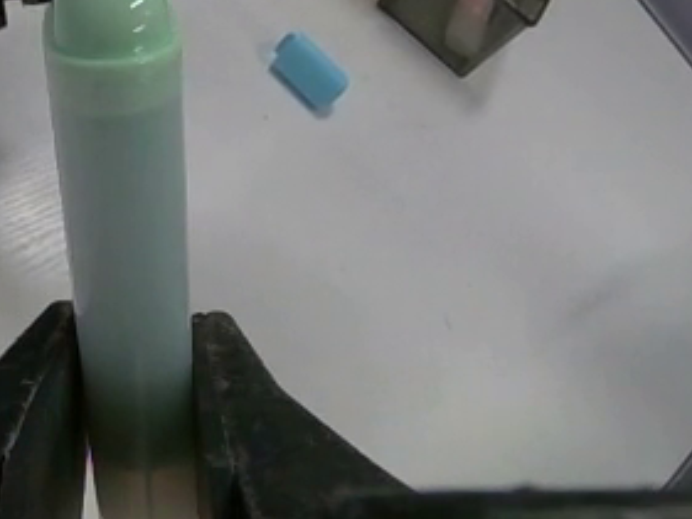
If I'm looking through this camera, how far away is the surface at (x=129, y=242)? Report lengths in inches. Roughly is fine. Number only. 4
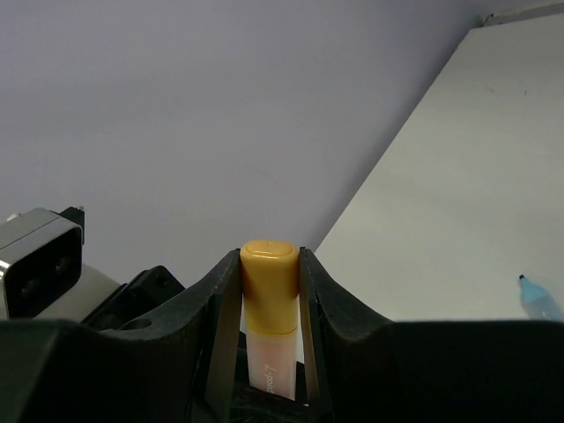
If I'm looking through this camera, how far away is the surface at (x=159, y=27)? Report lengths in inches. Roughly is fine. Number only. 18
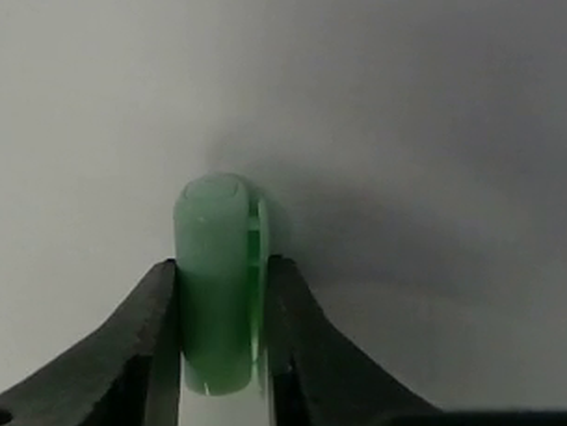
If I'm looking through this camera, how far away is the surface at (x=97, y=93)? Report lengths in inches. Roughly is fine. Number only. 7
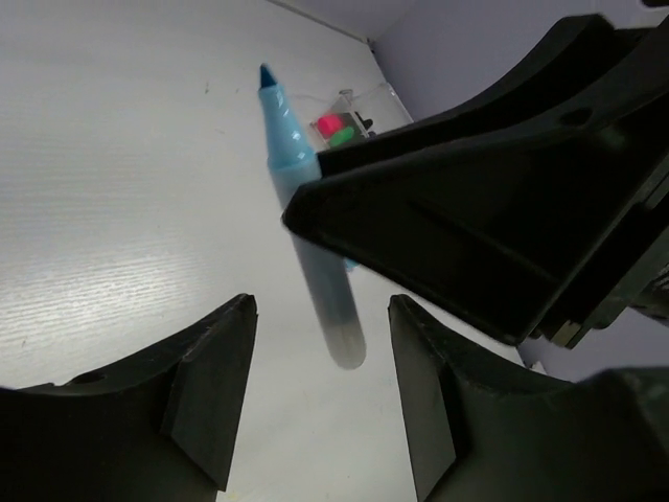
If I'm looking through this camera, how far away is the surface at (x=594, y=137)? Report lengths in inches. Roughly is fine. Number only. 4
